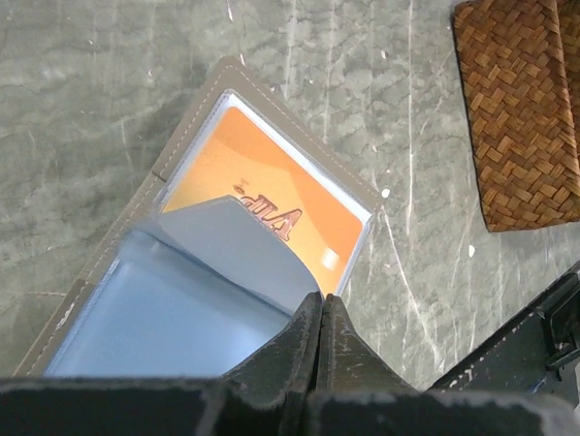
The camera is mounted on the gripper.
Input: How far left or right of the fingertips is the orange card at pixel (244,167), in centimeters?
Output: Roughly 3.6 cm left.
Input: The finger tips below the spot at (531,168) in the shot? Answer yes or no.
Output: Yes.
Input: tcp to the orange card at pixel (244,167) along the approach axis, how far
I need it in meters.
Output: Something like 0.062 m.
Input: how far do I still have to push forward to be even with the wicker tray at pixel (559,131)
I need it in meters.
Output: Still 0.187 m.
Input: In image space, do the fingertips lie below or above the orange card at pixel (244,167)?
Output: The fingertips appear below the orange card at pixel (244,167) in the picture.
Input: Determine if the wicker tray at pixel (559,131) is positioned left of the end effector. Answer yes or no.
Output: No.
